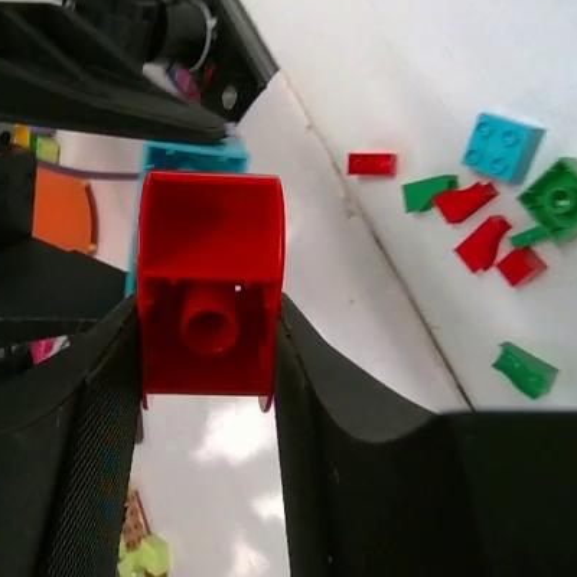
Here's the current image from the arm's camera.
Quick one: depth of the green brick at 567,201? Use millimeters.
293 mm.
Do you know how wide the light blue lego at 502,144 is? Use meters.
0.034 m.
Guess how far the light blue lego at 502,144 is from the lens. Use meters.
0.313 m.
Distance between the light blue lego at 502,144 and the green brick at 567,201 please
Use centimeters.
4.5 cm.
